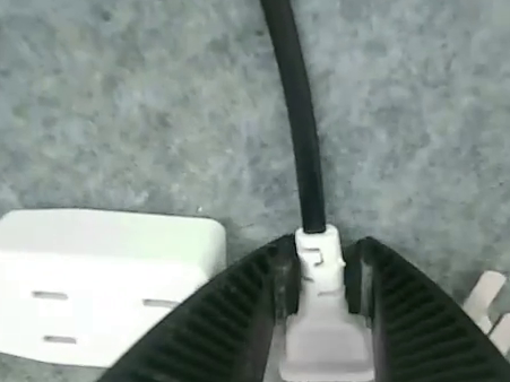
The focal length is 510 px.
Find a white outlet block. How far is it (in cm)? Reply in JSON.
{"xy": [92, 284], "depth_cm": 12.2}
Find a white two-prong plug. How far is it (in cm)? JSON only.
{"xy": [325, 336], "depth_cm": 12.5}
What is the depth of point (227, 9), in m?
0.11
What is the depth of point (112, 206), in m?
0.13
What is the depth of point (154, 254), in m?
0.12
